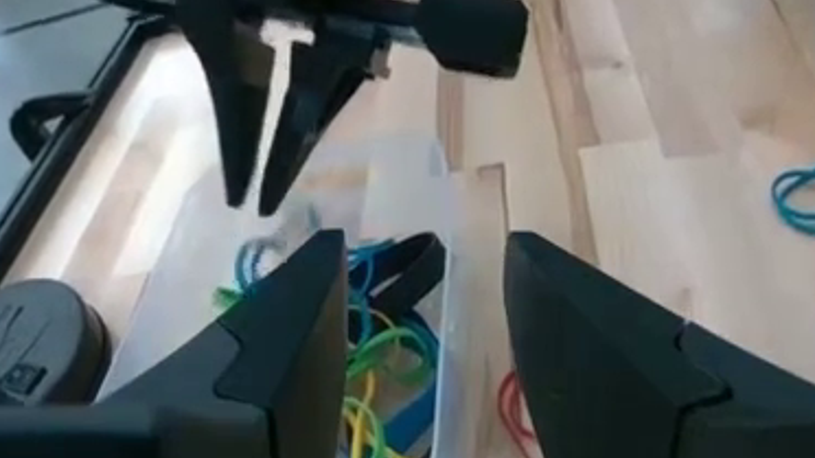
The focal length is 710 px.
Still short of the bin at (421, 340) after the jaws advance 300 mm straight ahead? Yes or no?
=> no
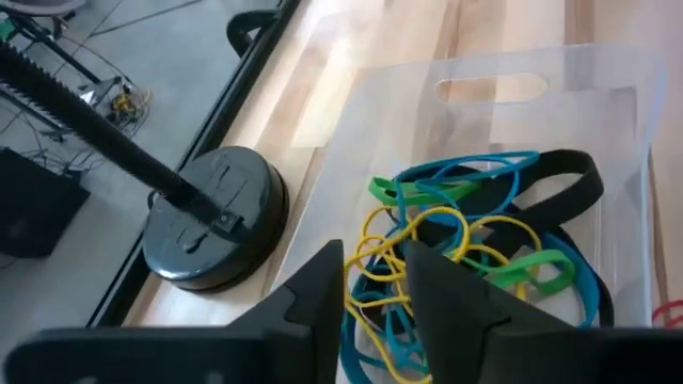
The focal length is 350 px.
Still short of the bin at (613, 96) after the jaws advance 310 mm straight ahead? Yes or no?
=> no
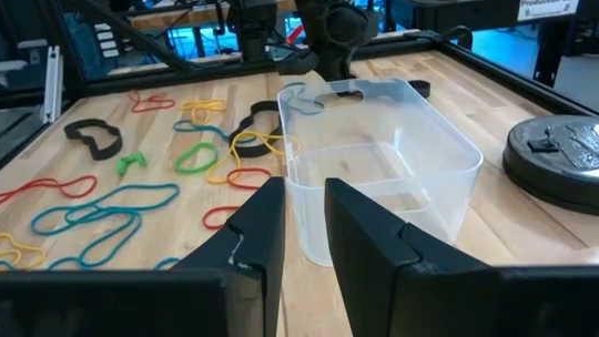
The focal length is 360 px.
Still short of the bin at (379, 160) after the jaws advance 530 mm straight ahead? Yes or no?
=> no
